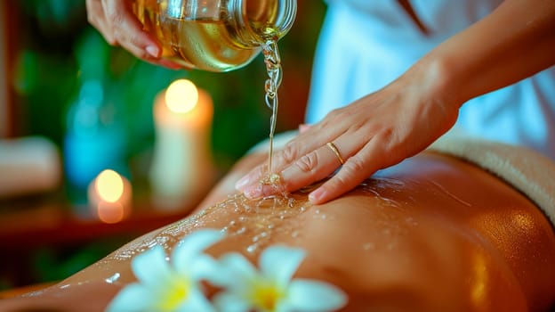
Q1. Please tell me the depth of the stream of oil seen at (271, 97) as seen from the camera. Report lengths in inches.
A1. About 33.8 in.

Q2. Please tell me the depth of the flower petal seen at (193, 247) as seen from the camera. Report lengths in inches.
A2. About 24.5 in.

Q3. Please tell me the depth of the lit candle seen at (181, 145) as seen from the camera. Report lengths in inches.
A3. About 58.2 in.

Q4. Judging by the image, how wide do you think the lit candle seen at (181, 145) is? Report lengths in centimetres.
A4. Maybe 7.4 cm.

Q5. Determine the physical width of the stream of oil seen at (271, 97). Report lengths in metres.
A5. That'd be about 0.010 m.

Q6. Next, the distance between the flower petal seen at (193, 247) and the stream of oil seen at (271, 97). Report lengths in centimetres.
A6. Around 25.7 cm.

